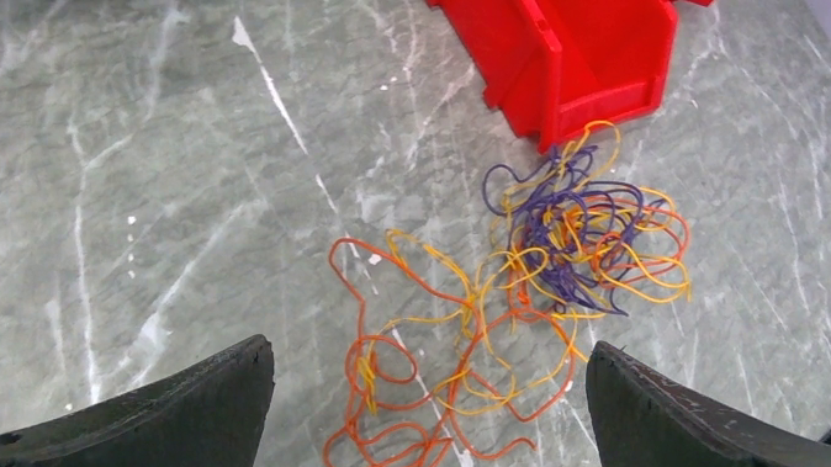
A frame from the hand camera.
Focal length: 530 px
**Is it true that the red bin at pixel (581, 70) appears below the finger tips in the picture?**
No.

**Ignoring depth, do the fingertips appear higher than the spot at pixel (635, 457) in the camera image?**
Yes.

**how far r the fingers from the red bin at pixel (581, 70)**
About 34.6cm straight-line.

